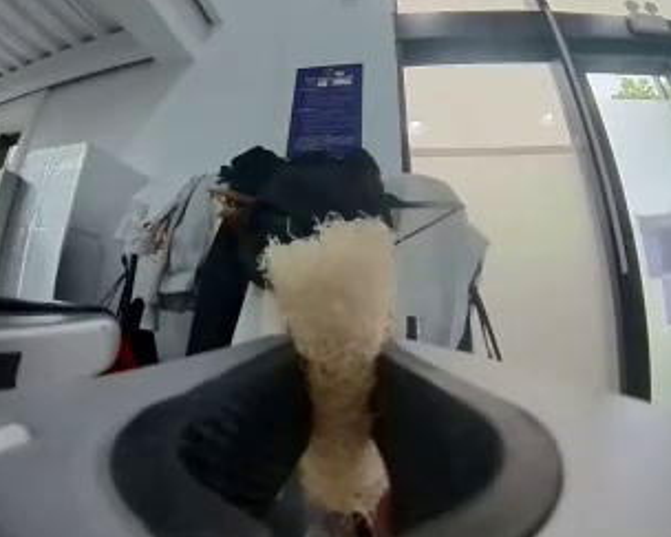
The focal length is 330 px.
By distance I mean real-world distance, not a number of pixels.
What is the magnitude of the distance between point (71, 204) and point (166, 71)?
3.167 feet

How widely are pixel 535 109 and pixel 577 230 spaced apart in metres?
0.69

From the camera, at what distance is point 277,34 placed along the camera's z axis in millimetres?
1358

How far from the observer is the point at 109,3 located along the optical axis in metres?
1.04

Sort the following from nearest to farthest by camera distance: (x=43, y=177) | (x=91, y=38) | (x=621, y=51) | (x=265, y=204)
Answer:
1. (x=265, y=204)
2. (x=43, y=177)
3. (x=621, y=51)
4. (x=91, y=38)

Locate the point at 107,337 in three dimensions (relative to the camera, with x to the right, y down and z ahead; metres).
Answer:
(-0.113, 0.040, 0.154)

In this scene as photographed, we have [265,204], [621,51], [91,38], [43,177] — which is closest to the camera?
[265,204]

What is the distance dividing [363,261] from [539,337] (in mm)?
1520

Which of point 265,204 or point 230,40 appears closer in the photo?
point 265,204

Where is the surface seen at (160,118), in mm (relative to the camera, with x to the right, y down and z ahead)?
(-893, -702, 1424)

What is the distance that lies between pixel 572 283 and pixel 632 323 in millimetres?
330

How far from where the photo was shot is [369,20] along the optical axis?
1268mm

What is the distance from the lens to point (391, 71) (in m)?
1.21

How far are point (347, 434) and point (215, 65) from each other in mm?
1788

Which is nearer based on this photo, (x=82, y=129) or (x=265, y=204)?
(x=265, y=204)

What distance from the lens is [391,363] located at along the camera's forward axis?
0.10 meters

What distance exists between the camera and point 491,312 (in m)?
1.36

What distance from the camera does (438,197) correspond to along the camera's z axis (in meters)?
0.86

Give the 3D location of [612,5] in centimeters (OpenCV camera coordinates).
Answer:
(194.2, -165.4, 135.7)

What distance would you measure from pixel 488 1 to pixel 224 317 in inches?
92.30

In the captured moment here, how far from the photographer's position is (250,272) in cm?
72.8

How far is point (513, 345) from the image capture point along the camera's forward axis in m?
1.33

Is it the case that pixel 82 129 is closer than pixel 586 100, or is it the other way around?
pixel 586 100
